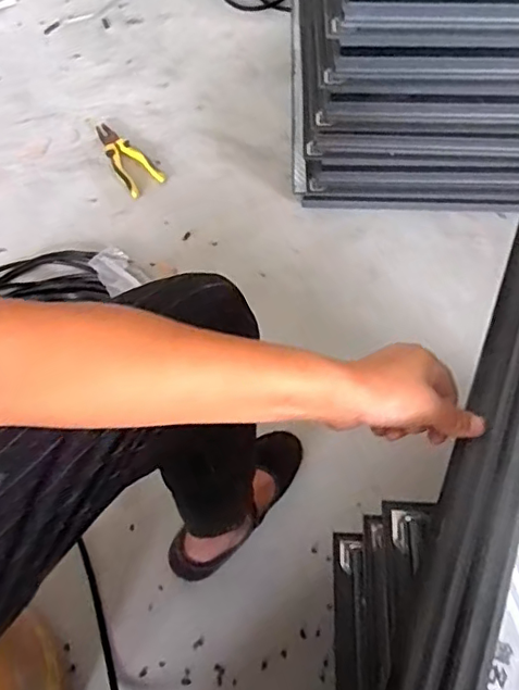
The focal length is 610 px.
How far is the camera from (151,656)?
82.6cm

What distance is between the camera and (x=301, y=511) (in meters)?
0.905

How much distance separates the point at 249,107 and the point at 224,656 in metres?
0.977

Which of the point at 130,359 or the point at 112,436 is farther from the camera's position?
the point at 112,436

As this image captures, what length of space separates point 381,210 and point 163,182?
41.4 cm

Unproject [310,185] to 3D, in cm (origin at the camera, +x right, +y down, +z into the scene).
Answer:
(8.9, -27.9, 105.6)

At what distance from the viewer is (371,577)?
57.1 cm

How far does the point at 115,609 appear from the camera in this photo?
852 millimetres

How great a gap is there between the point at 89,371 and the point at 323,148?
0.741m

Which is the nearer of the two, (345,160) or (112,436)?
(112,436)

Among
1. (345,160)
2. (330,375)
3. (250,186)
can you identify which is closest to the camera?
(330,375)

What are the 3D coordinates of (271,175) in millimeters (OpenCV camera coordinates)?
(23, -320, 1139)

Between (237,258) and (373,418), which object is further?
(237,258)

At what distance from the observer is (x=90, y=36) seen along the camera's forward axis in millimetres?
1312

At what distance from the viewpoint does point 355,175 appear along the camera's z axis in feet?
3.428

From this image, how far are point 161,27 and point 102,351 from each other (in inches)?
48.36

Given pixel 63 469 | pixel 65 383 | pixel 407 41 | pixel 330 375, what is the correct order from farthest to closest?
1. pixel 407 41
2. pixel 63 469
3. pixel 330 375
4. pixel 65 383

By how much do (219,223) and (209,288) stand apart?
63.7 centimetres

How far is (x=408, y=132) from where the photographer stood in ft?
3.141

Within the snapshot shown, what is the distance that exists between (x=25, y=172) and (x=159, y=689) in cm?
90.9

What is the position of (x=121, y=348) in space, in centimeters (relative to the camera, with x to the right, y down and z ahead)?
(-8.0, 0.2, 35.1)

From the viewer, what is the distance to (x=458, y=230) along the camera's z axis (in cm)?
113.1

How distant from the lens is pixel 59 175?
1.158 m
